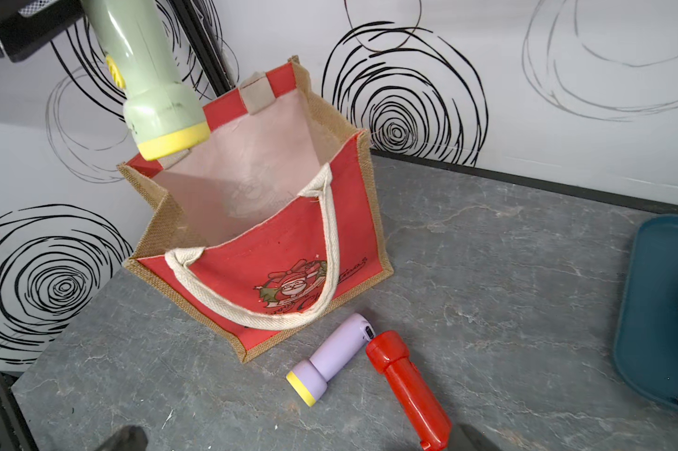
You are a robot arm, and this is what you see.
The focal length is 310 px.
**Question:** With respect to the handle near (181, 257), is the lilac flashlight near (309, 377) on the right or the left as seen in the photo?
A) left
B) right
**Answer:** B

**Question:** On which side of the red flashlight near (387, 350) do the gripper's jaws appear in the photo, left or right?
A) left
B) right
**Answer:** A

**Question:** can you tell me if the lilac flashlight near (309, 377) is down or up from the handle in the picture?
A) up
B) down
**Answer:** B

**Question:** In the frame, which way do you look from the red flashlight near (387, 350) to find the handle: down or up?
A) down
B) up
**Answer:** B

